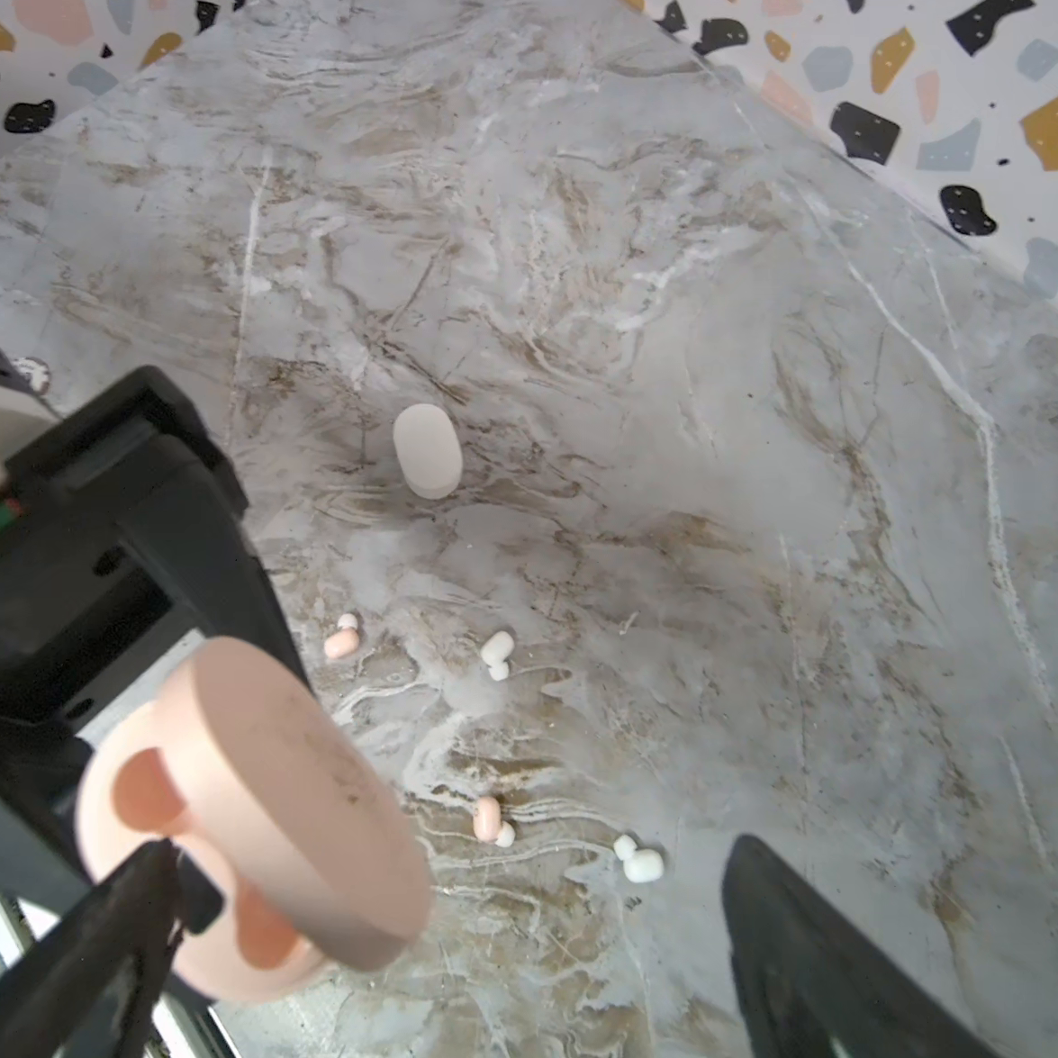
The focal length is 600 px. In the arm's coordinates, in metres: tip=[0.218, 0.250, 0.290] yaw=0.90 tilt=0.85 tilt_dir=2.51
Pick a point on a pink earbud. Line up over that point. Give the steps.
Pink earbud: at (484, 821)
Where the gripper would land: (464, 809)
Gap right in the picture ≈ 0.012 m
Gap up in the picture ≈ -0.005 m
Picture right, in the arm's axes = (cos(yaw), sin(yaw)) = (cos(0.90), sin(0.90)) = (0.622, 0.783)
Picture up, in the arm's axes = (-sin(yaw), cos(yaw)) = (-0.783, 0.622)
Move = gap right × picture right + gap up × picture up = 0.012 × (0.622, 0.783) + (-0.005) × (-0.783, 0.622) = (0.011, 0.006) m
New position = tip + move = (0.218, 0.250) + (0.011, 0.006) = (0.229, 0.256) m
Distance to move = √(0.011² + 0.006²) = 0.013 m
Already lined up (within 0.02 m)? 0.013 < 0.02, so yes
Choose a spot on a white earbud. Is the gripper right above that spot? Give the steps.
White earbud: at (637, 859)
Where the gripper would land: (464, 809)
Gap right in the picture ≈ 0.095 m
Gap up in the picture ≈ -0.023 m
Picture right, in the arm's axes = (cos(yaw), sin(yaw)) = (cos(0.90), sin(0.90)) = (0.622, 0.783)
Picture up, in the arm's axes = (-sin(yaw), cos(yaw)) = (-0.783, 0.622)
Move = gap right × picture right + gap up × picture up = 0.095 × (0.622, 0.783) + (-0.023) × (-0.783, 0.622) = (0.077, 0.060) m
New position = tip + move = (0.218, 0.250) + (0.077, 0.060) = (0.295, 0.310) m
Distance to move = √(0.077² + 0.060²) = 0.098 m
Lined up (within 0.02 m)? 0.098 ≥ 0.02, so no
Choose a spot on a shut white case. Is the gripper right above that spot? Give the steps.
Shut white case: at (426, 449)
Where the gripper would land: (464, 809)
Gap right in the picture ≈ -0.022 m
Gap up in the picture ≈ 0.203 m
Picture right, in the arm's axes = (cos(yaw), sin(yaw)) = (cos(0.90), sin(0.90)) = (0.622, 0.783)
Picture up, in the arm's axes = (-sin(yaw), cos(yaw)) = (-0.783, 0.622)
Move = gap right × picture right + gap up × picture up = -0.022 × (0.622, 0.783) + 0.203 × (-0.783, 0.622) = (-0.173, 0.109) m
New position = tip + move = (0.218, 0.250) + (-0.173, 0.109) = (0.045, 0.359) m
Distance to move = √((-0.173)² + 0.109²) = 0.204 m
Lined up (within 0.02 m)? 0.204 ≥ 0.02, so no
